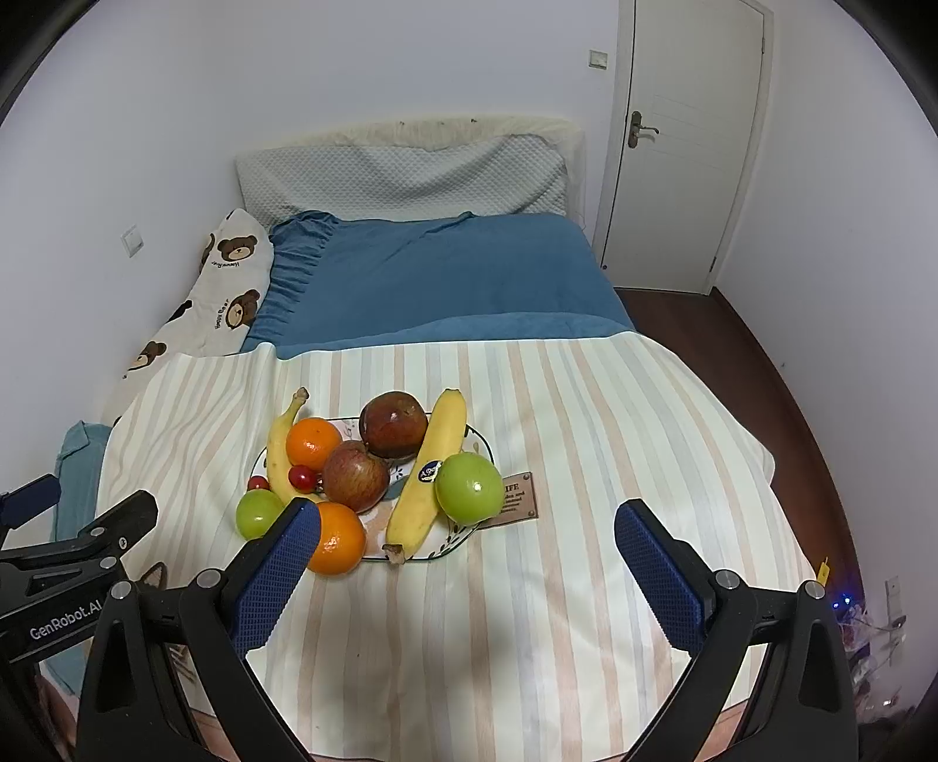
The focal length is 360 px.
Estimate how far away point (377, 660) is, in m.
0.233
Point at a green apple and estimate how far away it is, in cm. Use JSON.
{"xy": [470, 490], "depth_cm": 26.6}
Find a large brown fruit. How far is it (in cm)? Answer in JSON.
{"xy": [392, 421], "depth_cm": 31.4}
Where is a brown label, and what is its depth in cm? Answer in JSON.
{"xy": [519, 506], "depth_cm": 29.9}
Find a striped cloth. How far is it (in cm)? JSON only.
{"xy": [526, 644], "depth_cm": 22.5}
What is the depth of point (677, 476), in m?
0.279
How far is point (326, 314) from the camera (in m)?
0.981
